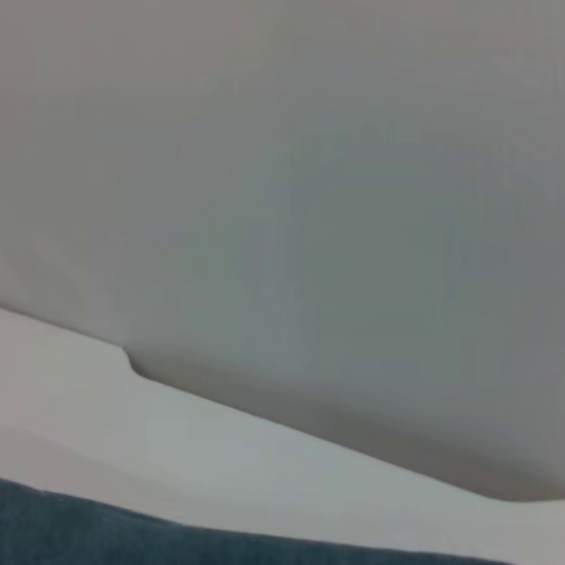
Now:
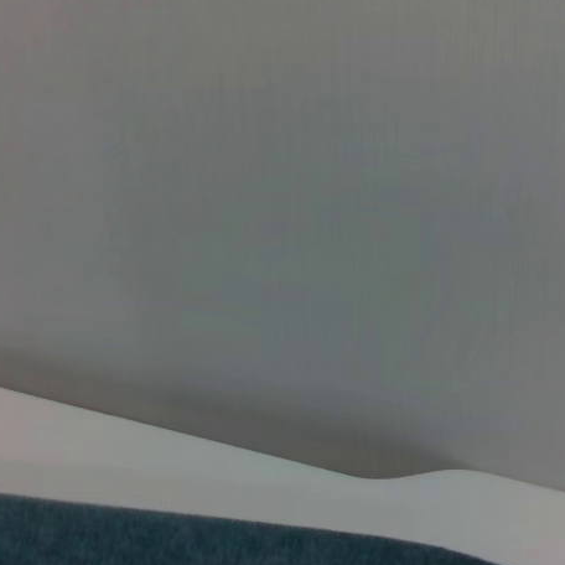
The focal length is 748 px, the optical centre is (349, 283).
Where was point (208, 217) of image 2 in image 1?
[372, 265]
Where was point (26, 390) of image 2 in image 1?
[207, 396]
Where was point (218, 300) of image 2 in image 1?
[375, 334]
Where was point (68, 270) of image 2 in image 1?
[252, 300]
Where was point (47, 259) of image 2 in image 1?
[235, 290]
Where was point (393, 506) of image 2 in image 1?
[522, 526]
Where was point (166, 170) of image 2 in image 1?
[340, 226]
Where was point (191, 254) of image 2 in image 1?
[355, 295]
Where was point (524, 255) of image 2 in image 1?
out of view
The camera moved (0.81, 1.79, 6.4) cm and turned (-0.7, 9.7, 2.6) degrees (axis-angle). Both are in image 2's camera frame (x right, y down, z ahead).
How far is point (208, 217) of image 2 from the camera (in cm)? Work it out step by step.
Match in image 1: (372, 265)
Lens distortion: small
Without the rotation = (372, 265) rotated by (0.7, -9.7, -2.6) degrees = (244, 257)
Parallax in y = 257 - 217 = 40 px
Pixels from centre = 257 - 283 = -26 px
Depth = (focal length * move down - pixels from centre * move ahead) / parallax = (748 * 1.79 - (-26) * 6.4) / 40 = (1338.92 - (-166.4)) / 40 = 1505.32 / 40 = 37.6 cm
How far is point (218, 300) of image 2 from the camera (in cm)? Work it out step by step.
Match in image 1: (375, 334)
Lens distortion: small
Without the rotation = (375, 334) rotated by (0.7, -9.7, -2.6) degrees = (250, 327)
Parallax in x = 250 - 218 = 32 px
Pixels from centre = 250 - 349 = -99 px
Depth = (focal length * move right - pixels from centre * move ahead) / parallax = (748 * 0.81 - (-99) * 6.4) / 32 = (605.88 - (-633.6)) / 32 = 1239.48 / 32 = 38.7 cm
